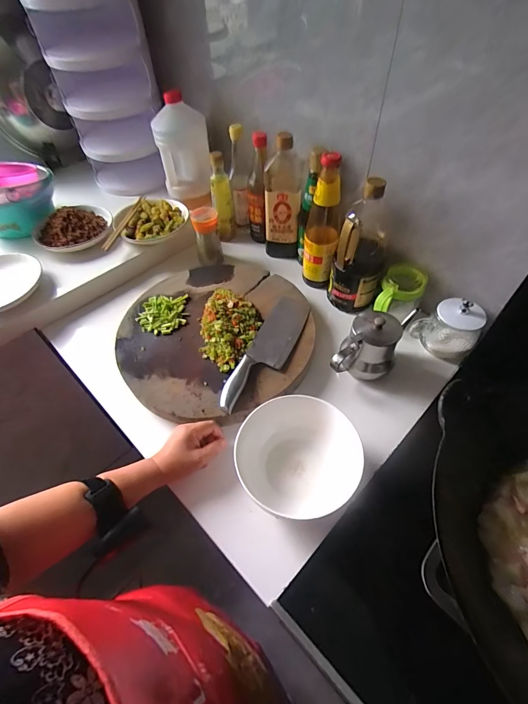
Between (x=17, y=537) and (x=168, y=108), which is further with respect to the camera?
(x=168, y=108)

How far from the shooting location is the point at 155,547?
49.76 inches

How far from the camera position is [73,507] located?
1.353 feet

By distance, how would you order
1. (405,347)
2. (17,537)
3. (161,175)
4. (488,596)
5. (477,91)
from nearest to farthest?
(17,537) → (488,596) → (477,91) → (405,347) → (161,175)

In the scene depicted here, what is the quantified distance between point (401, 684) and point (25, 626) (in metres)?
0.592

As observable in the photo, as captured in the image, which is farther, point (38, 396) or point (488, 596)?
point (38, 396)

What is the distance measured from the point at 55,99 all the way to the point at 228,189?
57.1 cm

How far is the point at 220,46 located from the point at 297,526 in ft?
5.125

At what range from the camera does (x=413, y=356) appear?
684 mm

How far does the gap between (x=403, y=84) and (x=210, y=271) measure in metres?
0.475

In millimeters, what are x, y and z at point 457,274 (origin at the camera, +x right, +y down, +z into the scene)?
(359, -144, 644)

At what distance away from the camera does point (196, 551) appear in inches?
48.70

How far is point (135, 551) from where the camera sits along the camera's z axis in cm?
126.4

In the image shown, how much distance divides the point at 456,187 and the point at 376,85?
20.9 cm

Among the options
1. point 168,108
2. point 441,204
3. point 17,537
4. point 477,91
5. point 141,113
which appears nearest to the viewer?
point 17,537

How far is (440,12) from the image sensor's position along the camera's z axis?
0.457 metres

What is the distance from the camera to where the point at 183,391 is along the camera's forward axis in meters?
0.593

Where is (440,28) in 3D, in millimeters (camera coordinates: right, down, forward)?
(236, -434, 466)

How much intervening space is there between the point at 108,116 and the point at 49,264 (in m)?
0.396

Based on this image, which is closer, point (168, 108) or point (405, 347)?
point (405, 347)

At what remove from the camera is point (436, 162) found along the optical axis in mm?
561

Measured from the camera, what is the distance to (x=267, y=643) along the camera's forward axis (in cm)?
103.9

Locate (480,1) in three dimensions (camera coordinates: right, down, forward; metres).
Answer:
(0.262, -0.424, 0.420)
